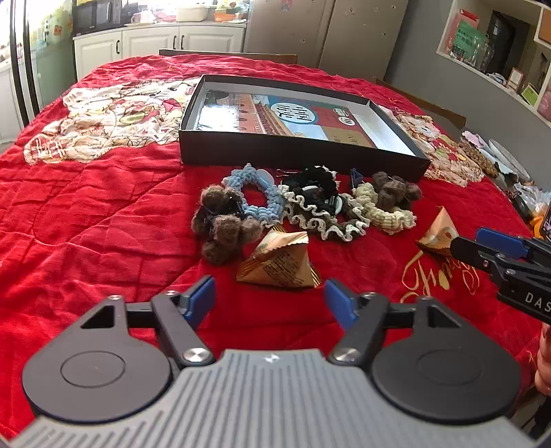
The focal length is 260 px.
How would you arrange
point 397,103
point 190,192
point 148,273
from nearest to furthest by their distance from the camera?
point 148,273
point 190,192
point 397,103

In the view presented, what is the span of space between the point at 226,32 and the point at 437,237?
1829mm

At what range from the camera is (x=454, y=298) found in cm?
19.3

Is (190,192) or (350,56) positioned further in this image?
(350,56)

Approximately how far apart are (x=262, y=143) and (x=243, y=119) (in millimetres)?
112

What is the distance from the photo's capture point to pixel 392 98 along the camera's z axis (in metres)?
0.63

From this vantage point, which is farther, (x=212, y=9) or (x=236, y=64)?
(x=212, y=9)

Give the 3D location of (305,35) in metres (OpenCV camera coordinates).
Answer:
(0.188, -1.058, 1.195)

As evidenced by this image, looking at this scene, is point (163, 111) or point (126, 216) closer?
point (126, 216)

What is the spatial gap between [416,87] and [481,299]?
147.5 cm

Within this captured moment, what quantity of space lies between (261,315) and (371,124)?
40.3 centimetres

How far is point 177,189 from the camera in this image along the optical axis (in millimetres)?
232

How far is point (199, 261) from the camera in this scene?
0.607 feet

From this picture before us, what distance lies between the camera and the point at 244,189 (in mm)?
243

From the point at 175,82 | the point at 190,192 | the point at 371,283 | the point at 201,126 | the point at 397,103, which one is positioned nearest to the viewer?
the point at 371,283

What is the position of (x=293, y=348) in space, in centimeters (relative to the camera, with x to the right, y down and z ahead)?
(1.4, 8.4, 15.2)

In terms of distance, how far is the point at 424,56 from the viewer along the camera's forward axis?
1.08 m

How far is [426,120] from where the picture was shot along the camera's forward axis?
0.55m

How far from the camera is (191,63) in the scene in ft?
1.77

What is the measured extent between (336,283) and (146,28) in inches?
78.89

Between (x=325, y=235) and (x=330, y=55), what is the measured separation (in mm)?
1506

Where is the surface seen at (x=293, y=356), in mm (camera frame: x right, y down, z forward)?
(5, 36, 60)

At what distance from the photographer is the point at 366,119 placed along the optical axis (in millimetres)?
437
